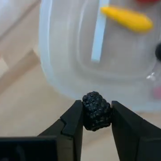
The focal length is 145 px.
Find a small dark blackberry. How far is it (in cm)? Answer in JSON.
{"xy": [96, 111], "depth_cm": 10.3}
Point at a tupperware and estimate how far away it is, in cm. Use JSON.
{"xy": [59, 76], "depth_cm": 22.7}
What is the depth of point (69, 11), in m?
0.207
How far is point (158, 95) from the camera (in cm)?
20.2
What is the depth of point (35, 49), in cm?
23.1
